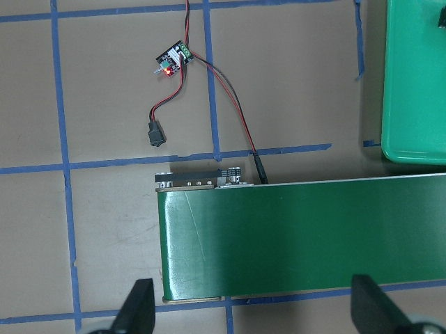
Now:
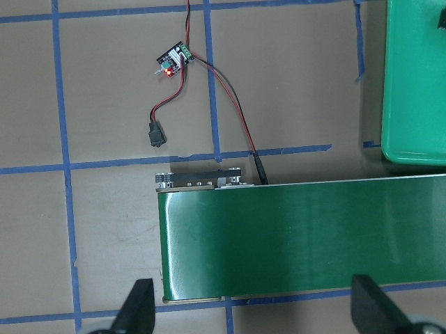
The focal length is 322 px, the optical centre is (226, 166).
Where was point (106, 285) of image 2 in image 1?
[106, 285]
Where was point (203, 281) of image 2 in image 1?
[203, 281]
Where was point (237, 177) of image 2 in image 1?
[237, 177]
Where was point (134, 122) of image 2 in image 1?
[134, 121]
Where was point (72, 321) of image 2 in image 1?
[72, 321]
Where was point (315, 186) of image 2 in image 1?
[315, 186]
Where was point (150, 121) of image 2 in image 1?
[150, 120]
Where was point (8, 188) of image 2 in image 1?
[8, 188]
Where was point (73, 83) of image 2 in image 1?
[72, 83]
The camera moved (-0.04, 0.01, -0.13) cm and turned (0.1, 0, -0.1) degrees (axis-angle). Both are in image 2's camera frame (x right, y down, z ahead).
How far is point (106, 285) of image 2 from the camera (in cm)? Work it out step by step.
Same point in image 1: (106, 285)
Lens distortion: small
With the camera's turn undone = (106, 285) rotated by (-0.1, 0, 0.1) degrees = (106, 285)
Shift in x = 106 - 106 = 0 px, too small to triangulate
Depth ~ 51.9 cm
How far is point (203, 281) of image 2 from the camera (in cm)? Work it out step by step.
Same point in image 1: (203, 281)
Lens distortion: small
With the camera's turn undone = (203, 281) rotated by (-0.1, 0, 0.1) degrees = (203, 282)
Shift in y = 282 - 281 = 1 px, too small to triangulate
Depth ~ 44.5 cm
